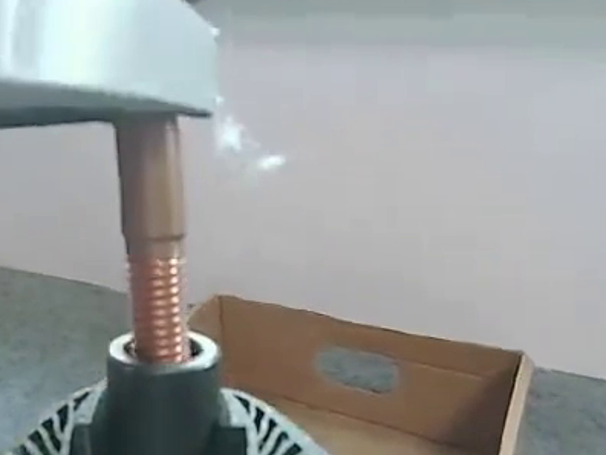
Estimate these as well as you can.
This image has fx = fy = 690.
Please estimate how far the surface at (309, 161) lies from the surface at (582, 350). Report lengths in m. Use a full sentence.
The segment joining the surface at (309, 161) and the surface at (582, 350) has a length of 0.218 m.
I'd like the distance from the camera to the surface at (309, 161). Report lengths in m. Use a full sentence.
The camera is separated from the surface at (309, 161) by 0.502 m.
Camera distance of the surface at (430, 230) (m)? Use a full sentence.
From where the picture was taken, the surface at (430, 230) is about 0.484 m away.
Work out how far the surface at (381, 431) is from the camera's viewpoint. Report lengths in m. Use a full sentence.
Relative to the camera, the surface at (381, 431) sits at a depth of 0.420 m.
How far into the scene is the surface at (439, 278), counting from the camera (m)? Use a full sentence.
Looking through the camera, the surface at (439, 278) is about 0.492 m away.
i need the depth for the surface at (31, 141)
Report lengths in m. Use a full sentence.
The camera is separated from the surface at (31, 141) by 0.593 m.
Quick one: depth of the surface at (602, 86) (m)? Use a full sentence.
The surface at (602, 86) lies at roughly 0.419 m from the camera.
How far from the camera would you say the surface at (582, 350) is (m)? Use a full sentence.
The estimated depth of the surface at (582, 350) from the camera is 0.473 m.
